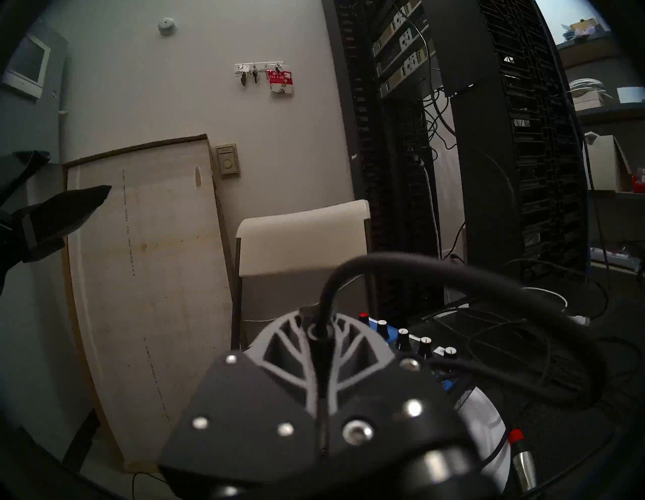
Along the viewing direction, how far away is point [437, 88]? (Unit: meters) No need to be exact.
~0.87 m.
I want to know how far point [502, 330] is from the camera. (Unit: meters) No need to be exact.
~0.30 m.
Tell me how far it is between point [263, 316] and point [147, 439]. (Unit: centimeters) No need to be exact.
~72 cm.
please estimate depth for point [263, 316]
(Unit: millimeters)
~1108 mm.
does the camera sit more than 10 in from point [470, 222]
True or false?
True.
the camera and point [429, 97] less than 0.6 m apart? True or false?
False.
